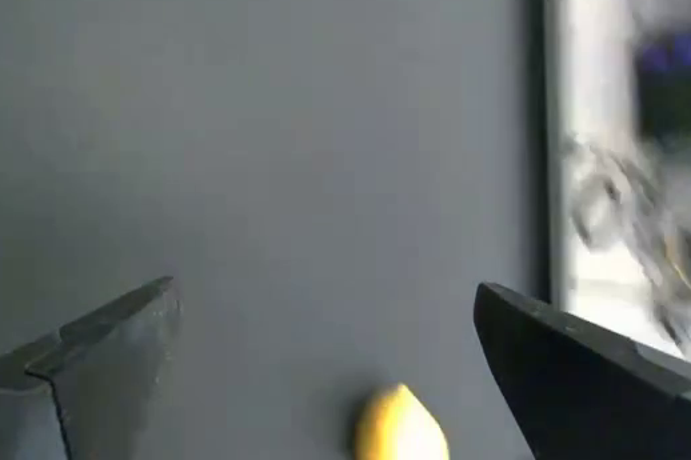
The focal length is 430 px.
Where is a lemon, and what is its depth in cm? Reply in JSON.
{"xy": [399, 431], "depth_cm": 26.9}
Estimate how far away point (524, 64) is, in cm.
34.3
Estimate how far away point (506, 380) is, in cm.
9.3
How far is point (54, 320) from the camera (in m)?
0.20
